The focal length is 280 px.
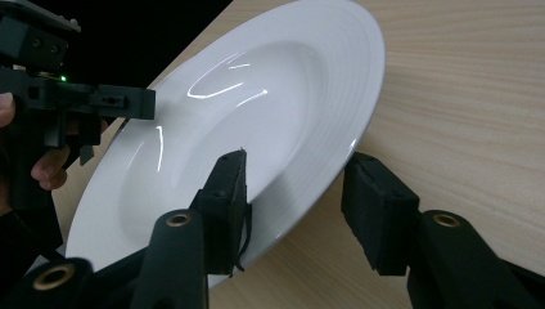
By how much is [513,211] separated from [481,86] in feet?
0.28

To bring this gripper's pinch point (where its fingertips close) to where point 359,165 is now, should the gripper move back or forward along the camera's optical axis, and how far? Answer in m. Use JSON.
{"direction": "back", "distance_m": 0.027}

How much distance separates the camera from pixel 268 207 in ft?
0.31

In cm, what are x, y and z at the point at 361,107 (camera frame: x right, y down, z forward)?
(3.0, -1.5, 9.2)

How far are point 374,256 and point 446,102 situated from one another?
0.491 ft

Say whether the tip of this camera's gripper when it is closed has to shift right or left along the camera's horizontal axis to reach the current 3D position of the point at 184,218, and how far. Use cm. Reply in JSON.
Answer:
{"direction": "left", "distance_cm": 3.1}

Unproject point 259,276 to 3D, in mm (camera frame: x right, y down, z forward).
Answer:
(-8, 76, 173)

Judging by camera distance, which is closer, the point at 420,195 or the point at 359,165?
the point at 359,165

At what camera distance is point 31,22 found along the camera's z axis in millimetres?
230

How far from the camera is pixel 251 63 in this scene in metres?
0.21

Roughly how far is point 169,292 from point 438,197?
149 mm

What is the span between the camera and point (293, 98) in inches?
7.09

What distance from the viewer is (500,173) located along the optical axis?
14.4 centimetres

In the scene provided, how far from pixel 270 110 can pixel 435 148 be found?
0.11m

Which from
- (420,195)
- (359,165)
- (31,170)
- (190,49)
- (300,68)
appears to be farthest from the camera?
(190,49)

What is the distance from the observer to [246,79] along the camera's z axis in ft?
0.72

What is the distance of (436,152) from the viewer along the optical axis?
16.6 cm

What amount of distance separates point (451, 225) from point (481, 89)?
0.15m

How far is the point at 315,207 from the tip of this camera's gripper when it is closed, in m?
0.08

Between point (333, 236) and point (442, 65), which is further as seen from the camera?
point (442, 65)

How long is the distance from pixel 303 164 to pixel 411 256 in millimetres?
42

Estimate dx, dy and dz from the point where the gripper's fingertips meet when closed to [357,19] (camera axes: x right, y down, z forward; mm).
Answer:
(32, -70, 20)

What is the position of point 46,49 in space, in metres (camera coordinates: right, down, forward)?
(-0.188, -0.087, 0.232)

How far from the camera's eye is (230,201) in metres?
0.07

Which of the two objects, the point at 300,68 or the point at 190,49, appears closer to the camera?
the point at 300,68

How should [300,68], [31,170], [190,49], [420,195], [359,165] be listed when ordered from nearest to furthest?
[359,165]
[420,195]
[300,68]
[31,170]
[190,49]

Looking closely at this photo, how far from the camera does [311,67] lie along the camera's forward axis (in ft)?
0.55
